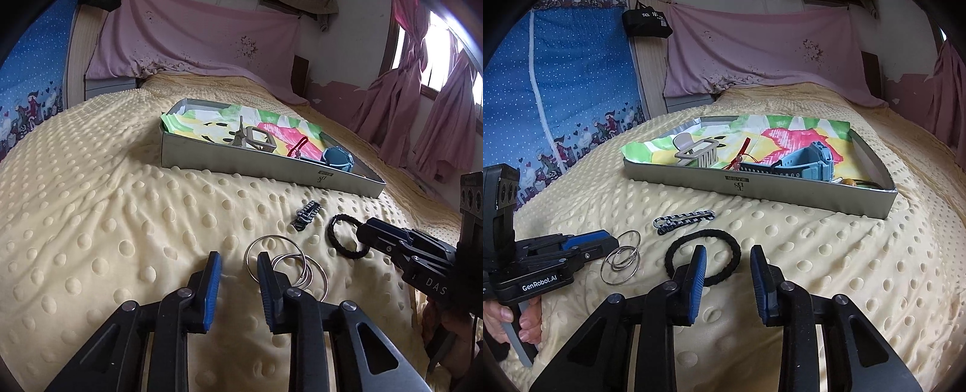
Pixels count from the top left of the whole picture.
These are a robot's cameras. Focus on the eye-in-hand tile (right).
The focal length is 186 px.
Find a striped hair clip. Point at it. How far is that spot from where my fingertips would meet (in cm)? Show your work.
Where the fingertips would meet: at (727, 254), depth ~ 12.9 cm
Striped hair clip: at (684, 219), depth ~ 17.0 cm
Forward = object depth - fingertip depth = 17.0 - 12.9 = 4.1 cm
Right of the fingertips ~ -4.0 cm
Down from the fingertips ~ -2.1 cm
Straight-line distance = sqrt(forward**2 + right**2 + down**2) = sqrt(4.1**2 + (-4.0)**2 + (-2.1)**2) = 6.1 cm
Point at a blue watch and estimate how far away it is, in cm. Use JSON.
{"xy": [811, 165], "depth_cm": 17.3}
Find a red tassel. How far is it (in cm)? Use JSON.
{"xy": [743, 151], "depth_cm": 21.6}
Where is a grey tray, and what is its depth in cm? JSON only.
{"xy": [755, 188], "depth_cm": 17.6}
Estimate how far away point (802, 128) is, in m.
0.329
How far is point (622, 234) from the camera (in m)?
0.169
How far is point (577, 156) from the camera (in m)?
0.699
